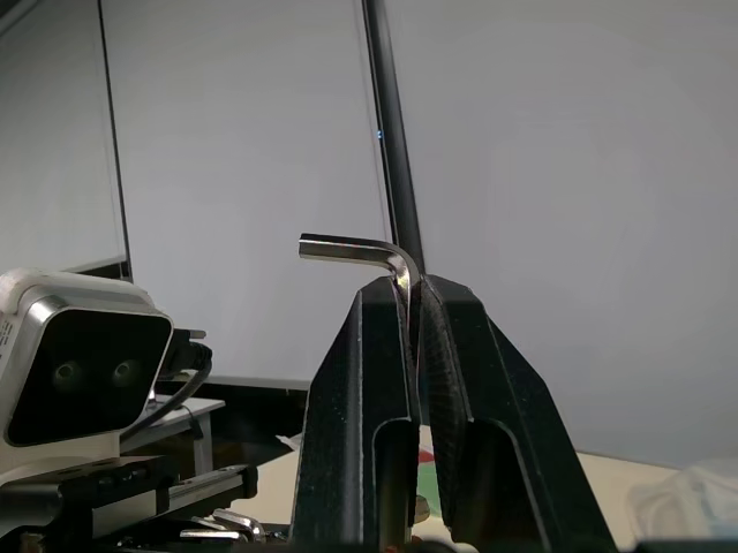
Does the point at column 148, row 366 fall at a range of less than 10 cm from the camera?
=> no
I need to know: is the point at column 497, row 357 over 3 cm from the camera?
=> yes
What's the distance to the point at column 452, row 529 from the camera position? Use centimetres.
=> 7.1 cm
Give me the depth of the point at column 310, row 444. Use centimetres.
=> 6.2 cm
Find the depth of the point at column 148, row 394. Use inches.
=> 5.9 in
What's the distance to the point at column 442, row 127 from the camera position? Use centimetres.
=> 85.3 cm
